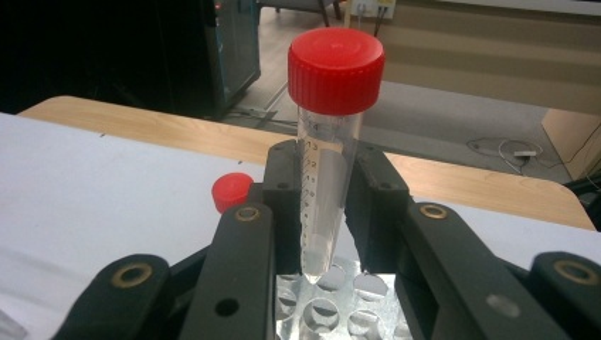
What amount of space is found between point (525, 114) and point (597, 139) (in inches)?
29.08

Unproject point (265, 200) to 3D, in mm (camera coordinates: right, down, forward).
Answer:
(-8, 7, 75)

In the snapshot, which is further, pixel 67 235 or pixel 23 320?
pixel 67 235

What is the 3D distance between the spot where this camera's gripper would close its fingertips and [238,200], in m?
0.050

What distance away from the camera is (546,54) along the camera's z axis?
1.155 meters

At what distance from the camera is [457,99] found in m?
2.114

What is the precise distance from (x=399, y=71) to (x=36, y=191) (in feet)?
4.451

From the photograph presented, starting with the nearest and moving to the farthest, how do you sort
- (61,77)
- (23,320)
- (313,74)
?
(313,74) < (23,320) < (61,77)

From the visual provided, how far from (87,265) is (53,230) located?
0.063m

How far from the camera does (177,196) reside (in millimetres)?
328

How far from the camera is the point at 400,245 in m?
0.079

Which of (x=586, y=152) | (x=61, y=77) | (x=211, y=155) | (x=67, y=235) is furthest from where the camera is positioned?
(x=586, y=152)

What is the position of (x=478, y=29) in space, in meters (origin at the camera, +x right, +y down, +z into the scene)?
(0.690, -0.545, 1.183)

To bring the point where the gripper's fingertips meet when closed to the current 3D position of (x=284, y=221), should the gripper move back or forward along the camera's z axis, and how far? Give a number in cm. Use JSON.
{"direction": "back", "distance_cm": 3.6}

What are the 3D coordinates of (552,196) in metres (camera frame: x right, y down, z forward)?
(0.306, 0.032, 0.372)

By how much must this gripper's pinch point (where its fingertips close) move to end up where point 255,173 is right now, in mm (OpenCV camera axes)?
(-60, -2, 245)

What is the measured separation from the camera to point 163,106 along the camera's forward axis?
1.430 meters

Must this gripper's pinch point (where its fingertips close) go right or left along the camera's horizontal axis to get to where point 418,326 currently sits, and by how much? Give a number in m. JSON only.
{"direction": "right", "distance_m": 0.017}

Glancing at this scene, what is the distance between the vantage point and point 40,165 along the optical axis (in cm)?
36.0

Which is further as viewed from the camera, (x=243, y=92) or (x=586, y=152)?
(x=243, y=92)

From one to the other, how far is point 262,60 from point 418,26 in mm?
1516

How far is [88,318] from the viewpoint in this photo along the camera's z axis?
4.8 centimetres

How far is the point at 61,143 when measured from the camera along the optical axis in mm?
393

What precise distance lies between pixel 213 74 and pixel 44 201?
123.8 cm

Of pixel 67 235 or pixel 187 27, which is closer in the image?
pixel 67 235

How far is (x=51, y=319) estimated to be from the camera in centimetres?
22.6

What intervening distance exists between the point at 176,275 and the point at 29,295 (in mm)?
264
